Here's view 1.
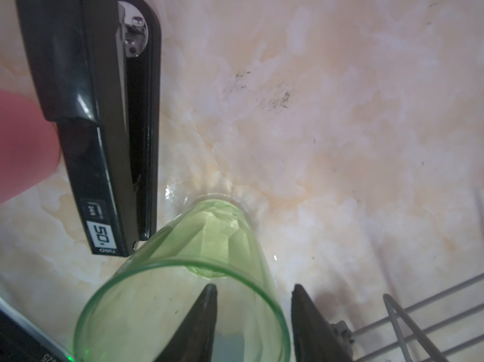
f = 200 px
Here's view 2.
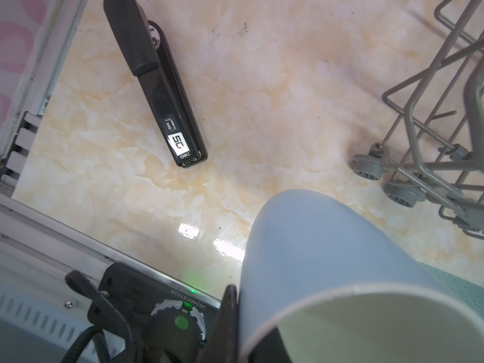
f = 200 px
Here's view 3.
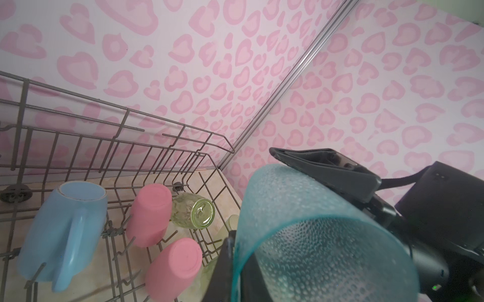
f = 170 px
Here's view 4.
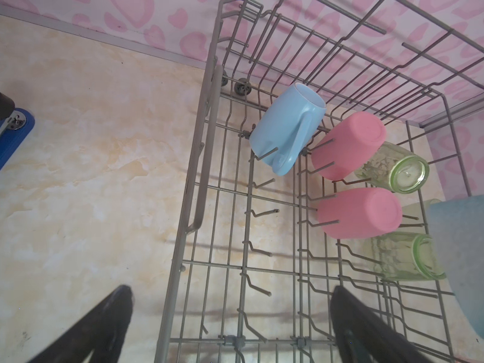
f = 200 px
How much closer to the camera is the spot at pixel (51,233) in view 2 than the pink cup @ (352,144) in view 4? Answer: 78mm
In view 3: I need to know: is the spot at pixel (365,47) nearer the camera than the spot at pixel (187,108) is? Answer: Nope
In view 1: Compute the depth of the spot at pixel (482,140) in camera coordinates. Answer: 148mm
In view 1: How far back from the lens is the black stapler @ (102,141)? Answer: 103mm
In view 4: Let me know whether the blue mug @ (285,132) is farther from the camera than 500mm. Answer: Nope
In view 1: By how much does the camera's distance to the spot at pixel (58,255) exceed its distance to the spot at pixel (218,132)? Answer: 24mm
